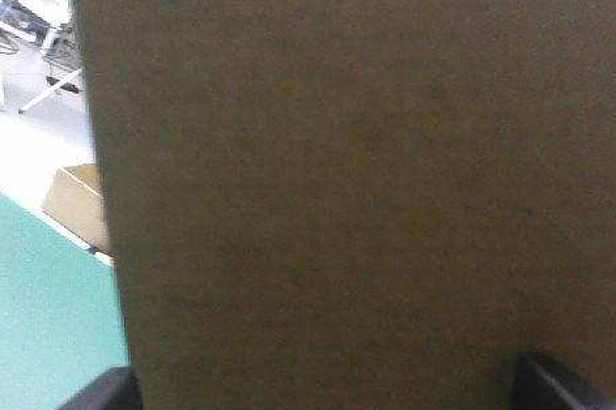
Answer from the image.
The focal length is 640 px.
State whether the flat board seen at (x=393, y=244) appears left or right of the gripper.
right
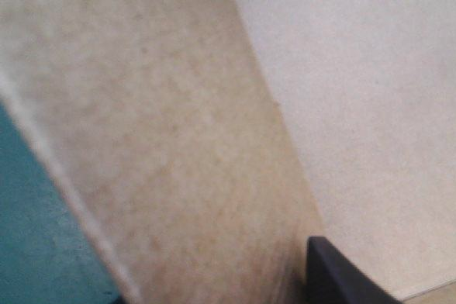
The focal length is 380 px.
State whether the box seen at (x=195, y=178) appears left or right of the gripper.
left
